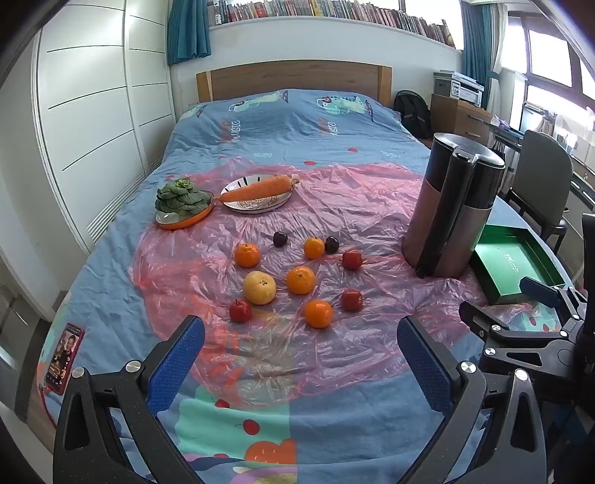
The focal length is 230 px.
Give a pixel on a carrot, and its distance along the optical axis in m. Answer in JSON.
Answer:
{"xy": [257, 190], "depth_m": 0.542}

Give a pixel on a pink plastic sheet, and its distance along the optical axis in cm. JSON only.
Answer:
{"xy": [372, 209], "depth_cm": 49.2}

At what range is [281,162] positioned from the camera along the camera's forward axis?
29.56 inches

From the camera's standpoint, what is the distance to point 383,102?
4.899ft

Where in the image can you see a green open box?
[515,261]

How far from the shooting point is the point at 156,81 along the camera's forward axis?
3.585 feet

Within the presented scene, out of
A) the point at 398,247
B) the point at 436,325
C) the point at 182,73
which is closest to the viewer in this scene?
the point at 436,325

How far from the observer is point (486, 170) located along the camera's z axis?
0.221 m

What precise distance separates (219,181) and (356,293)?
20.70 inches

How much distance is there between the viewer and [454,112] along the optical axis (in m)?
1.247

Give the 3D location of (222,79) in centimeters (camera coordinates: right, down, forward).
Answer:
(-59.2, -133.4, 133.5)

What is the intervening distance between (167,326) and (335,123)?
4.116 feet

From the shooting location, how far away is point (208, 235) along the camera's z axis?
453 millimetres

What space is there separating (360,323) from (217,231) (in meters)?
0.339

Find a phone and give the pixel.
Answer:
(63, 359)

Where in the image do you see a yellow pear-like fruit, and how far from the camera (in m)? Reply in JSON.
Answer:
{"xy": [259, 287], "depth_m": 0.328}

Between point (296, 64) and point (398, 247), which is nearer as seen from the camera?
point (398, 247)

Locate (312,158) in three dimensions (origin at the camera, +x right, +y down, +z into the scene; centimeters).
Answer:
(5.0, -33.9, 78.4)

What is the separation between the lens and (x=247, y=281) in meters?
0.333

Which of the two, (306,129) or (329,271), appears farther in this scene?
(306,129)

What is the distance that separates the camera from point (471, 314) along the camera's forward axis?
13.5 centimetres

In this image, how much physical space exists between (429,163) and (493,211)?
462mm
